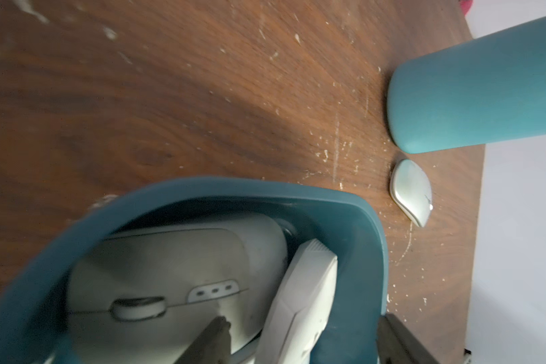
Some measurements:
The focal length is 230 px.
<question>Please estimate the fingertips' distance from the small white mouse near (410, 188). I need it in cm. Tell me briefly.</question>
<answer>22.8 cm from the fingertips.</answer>
